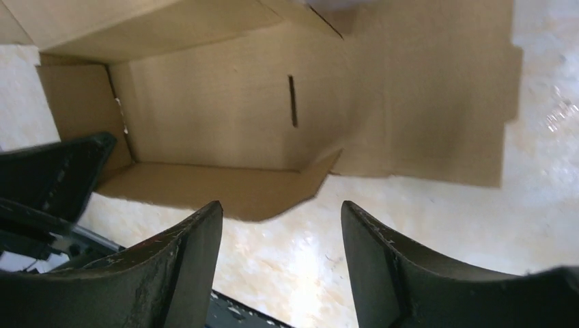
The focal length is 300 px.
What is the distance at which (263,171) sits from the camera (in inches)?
8.48

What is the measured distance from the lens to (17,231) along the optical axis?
178 mm

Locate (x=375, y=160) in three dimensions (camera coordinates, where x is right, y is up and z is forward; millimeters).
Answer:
(51, 3, 176)

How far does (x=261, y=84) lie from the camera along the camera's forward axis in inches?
7.70

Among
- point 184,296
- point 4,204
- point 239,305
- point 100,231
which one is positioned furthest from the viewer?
point 100,231

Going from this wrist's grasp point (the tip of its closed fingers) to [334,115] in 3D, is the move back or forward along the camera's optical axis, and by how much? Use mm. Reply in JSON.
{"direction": "forward", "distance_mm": 30}

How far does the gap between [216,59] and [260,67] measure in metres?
0.04

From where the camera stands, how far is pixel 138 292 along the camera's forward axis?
64 mm

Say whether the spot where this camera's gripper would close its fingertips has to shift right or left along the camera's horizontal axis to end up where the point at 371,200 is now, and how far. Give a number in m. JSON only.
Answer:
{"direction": "right", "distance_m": 0.056}

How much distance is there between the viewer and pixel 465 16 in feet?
0.43

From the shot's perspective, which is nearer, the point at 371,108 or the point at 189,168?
the point at 371,108

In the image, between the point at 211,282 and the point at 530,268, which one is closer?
the point at 211,282

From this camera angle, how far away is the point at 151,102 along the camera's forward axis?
0.819 ft

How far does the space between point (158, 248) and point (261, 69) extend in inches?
5.45

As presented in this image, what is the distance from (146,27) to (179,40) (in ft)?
0.09

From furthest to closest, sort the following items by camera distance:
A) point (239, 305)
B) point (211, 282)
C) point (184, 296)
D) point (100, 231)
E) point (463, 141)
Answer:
point (100, 231) > point (239, 305) > point (463, 141) > point (211, 282) > point (184, 296)

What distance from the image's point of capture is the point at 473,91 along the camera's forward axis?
0.14 meters

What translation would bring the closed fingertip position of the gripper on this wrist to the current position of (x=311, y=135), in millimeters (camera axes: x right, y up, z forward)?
(18, 40, 43)

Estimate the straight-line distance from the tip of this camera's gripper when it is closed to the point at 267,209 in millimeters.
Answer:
18

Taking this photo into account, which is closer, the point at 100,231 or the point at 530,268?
the point at 530,268

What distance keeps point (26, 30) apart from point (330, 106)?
209mm

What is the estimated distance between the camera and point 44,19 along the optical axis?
18.3cm

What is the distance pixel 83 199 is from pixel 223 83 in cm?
13.7

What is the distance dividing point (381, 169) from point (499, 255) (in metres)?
0.08

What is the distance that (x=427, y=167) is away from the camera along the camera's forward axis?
16.2cm

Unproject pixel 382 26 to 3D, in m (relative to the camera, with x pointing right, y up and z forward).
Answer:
(0.047, 0.071, 0.149)

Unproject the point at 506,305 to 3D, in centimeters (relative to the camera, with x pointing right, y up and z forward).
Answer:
(3.2, -2.0, 4.3)
